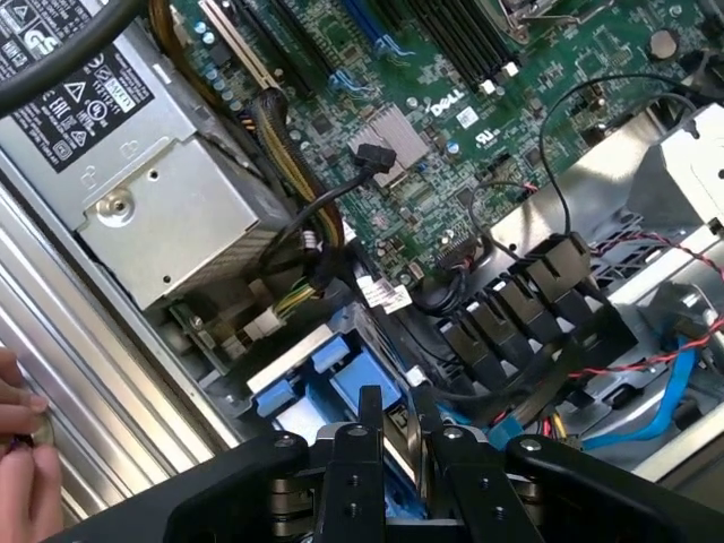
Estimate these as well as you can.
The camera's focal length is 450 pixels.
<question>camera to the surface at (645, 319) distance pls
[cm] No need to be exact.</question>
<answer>26 centimetres.</answer>
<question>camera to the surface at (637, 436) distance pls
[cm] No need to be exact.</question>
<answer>20 centimetres.</answer>
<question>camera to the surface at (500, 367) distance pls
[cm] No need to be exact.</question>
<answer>26 centimetres.</answer>
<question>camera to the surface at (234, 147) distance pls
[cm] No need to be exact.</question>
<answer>28 centimetres.</answer>
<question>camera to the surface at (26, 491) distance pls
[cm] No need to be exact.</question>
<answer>32 centimetres.</answer>
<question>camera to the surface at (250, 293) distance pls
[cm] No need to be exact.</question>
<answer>30 centimetres.</answer>
